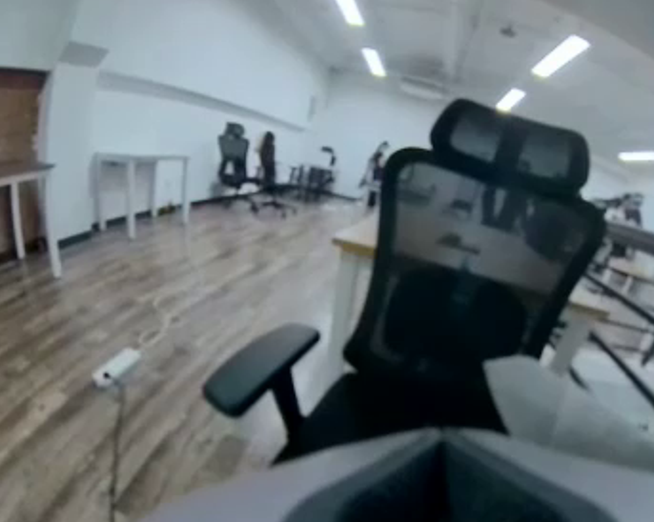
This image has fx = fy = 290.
straight-line distance the surface at (525, 143) to the surface at (382, 140)	19.3 feet
larger camera distance the surface at (445, 341) or the surface at (637, 349)	the surface at (637, 349)
nearest pick (the surface at (382, 140), the surface at (248, 145))	the surface at (248, 145)
depth of the surface at (525, 143)	1.6 feet
the surface at (609, 372) range from camera	4.0 feet
measured depth of the surface at (302, 141)	20.8 feet
the surface at (445, 341)–the surface at (248, 145) distance	13.4 feet
